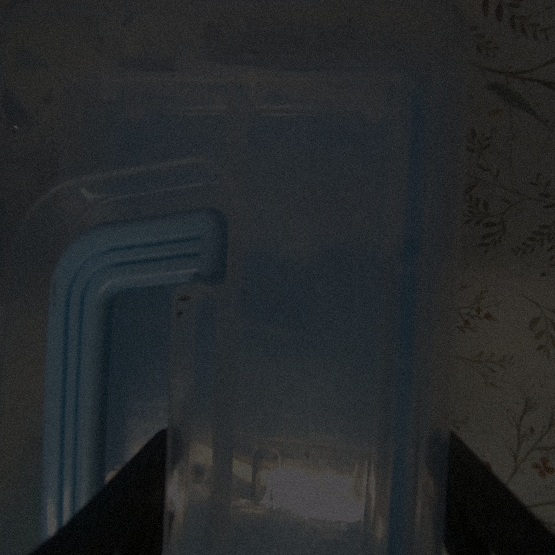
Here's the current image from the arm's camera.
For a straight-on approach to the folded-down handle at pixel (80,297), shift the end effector 6.5 centimetres left and 4.0 centimetres up.
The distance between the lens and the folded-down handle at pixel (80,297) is 9.2 centimetres.
